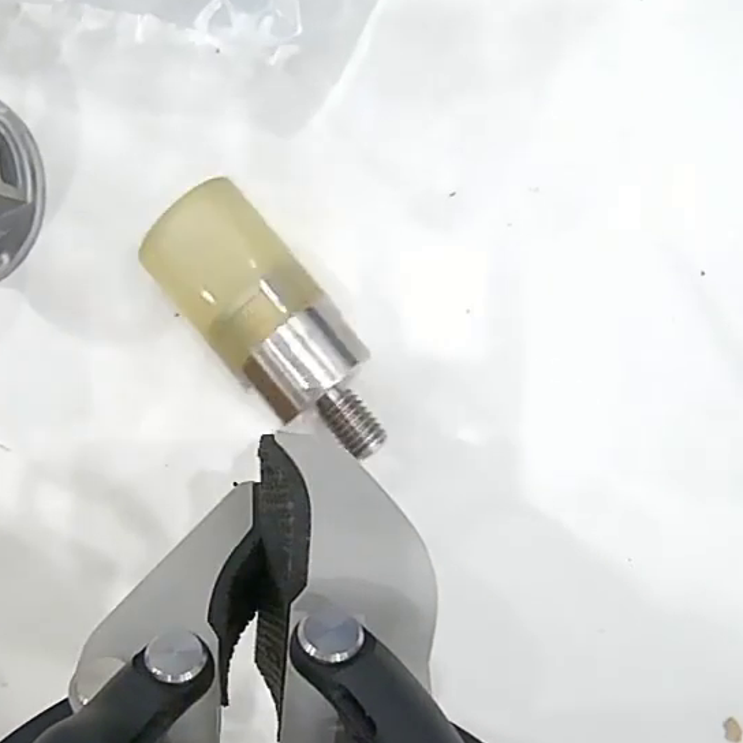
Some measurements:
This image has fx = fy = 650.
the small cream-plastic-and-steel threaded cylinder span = 6.2 centimeters
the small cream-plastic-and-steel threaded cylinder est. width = 2.4 centimeters
